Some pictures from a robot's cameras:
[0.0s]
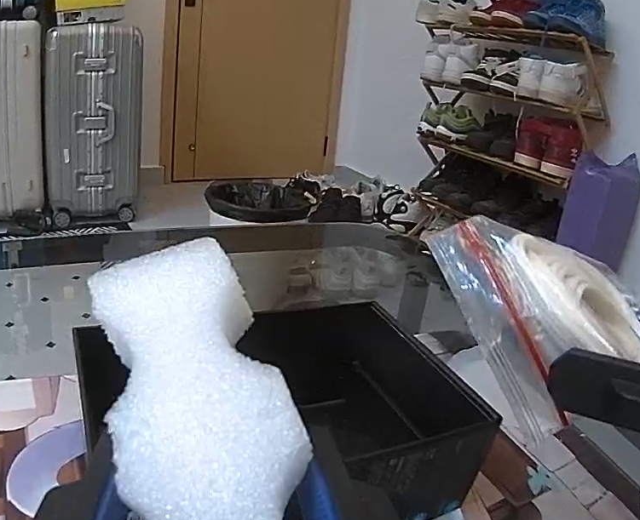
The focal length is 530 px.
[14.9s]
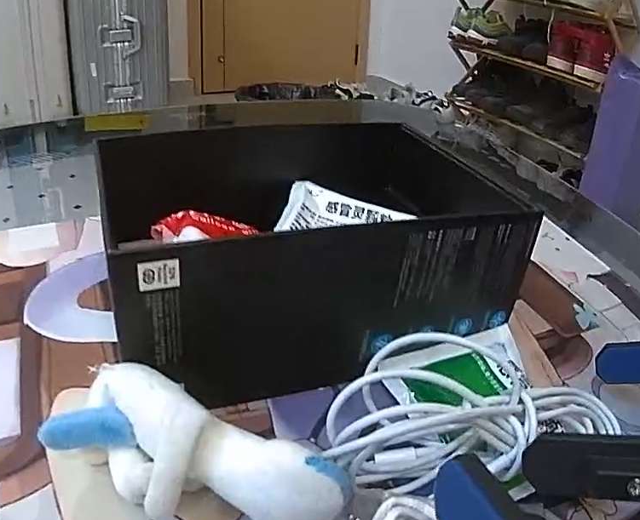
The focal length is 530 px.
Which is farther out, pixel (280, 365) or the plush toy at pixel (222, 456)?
pixel (280, 365)
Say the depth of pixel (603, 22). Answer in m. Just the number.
1.24
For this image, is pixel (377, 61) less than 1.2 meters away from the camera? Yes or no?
no
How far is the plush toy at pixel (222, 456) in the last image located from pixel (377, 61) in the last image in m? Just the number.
2.75
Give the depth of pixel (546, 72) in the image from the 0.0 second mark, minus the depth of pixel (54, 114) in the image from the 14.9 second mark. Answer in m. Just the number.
-0.27
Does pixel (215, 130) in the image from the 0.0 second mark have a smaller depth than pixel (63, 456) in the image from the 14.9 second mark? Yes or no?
no
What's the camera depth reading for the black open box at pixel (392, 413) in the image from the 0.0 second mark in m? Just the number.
0.29
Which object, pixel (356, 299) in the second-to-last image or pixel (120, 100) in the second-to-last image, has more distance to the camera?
pixel (120, 100) in the second-to-last image
